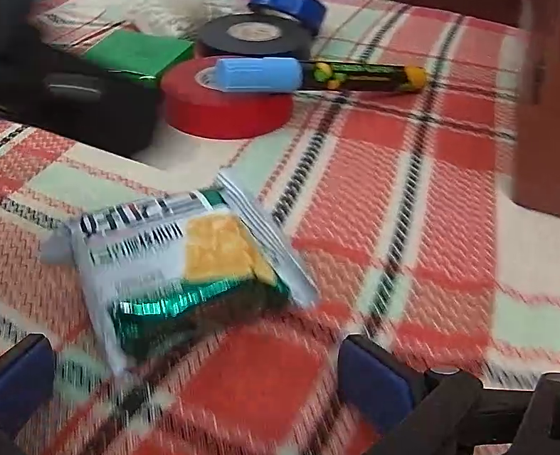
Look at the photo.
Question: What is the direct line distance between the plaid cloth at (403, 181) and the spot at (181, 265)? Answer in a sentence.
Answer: It's about 12.0 cm.

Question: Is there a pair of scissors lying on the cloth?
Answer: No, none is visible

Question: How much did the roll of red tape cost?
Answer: The photo can't show its price

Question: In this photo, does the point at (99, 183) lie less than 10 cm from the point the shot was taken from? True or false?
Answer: false

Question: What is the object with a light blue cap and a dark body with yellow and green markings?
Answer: A marker pen

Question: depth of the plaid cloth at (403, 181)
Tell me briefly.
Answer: Approximately 22.7 cm.

